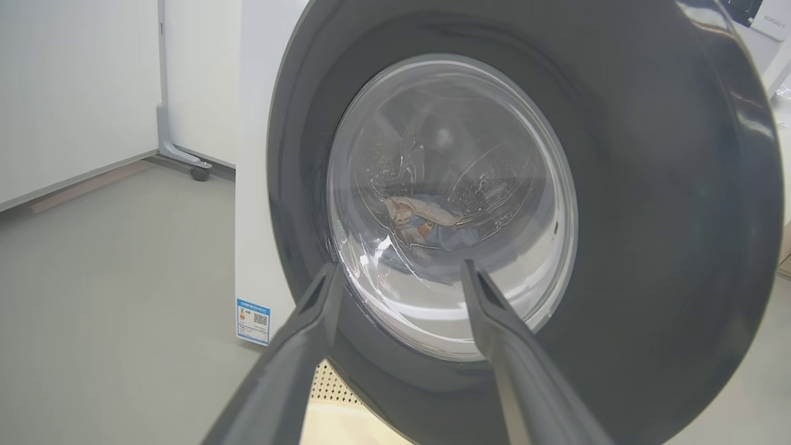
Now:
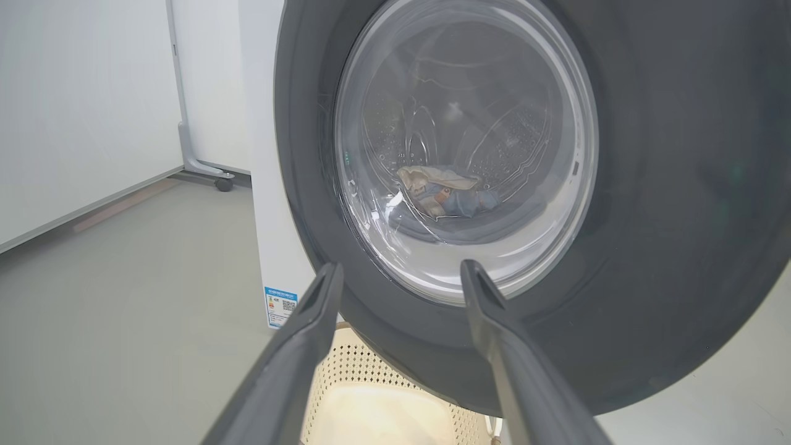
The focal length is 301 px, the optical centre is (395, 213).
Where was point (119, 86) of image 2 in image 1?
[97, 61]
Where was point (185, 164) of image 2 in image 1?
[160, 148]
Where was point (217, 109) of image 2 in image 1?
[201, 96]
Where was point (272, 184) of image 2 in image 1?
[257, 203]
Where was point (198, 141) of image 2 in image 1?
[176, 125]
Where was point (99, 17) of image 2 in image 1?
out of view
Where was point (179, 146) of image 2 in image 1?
[155, 129]
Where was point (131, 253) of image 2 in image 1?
[95, 241]
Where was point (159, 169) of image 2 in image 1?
[132, 151]
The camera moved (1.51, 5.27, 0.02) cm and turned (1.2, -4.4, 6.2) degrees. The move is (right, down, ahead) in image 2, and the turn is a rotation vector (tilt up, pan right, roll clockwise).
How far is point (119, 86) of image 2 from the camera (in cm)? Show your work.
Match in image 1: (97, 61)
Lens distortion: too large to triangulate
Depth ≈ 69.0 cm
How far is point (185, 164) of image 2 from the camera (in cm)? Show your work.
Match in image 1: (160, 148)
Lens distortion: small
With the camera's turn undone = (160, 148) rotated by (-1.2, 4.4, -6.2) degrees = (191, 181)
Disparity in y = 181 - 164 = 17 px
Pixels from centre = 181 - 213 = -32 px
Depth = (focal length · move down - pixels from centre · move ahead) / disparity = (301 · 5.27 - (-32) · 0.02) / 17 = (1586.27 - (-0.64)) / 17 = 1586.91 / 17 = 93.3 cm
